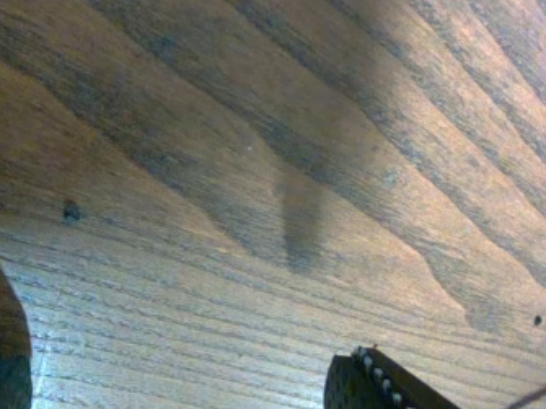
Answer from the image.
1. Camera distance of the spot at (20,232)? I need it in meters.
Roughly 0.083 m.
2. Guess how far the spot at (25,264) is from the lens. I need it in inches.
Roughly 3.4 in.
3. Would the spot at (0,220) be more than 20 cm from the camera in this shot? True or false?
False.
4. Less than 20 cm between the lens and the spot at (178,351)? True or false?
True.
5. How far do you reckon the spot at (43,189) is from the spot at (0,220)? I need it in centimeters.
Roughly 0.9 cm.
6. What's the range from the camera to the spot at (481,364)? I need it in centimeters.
Roughly 17.8 cm.
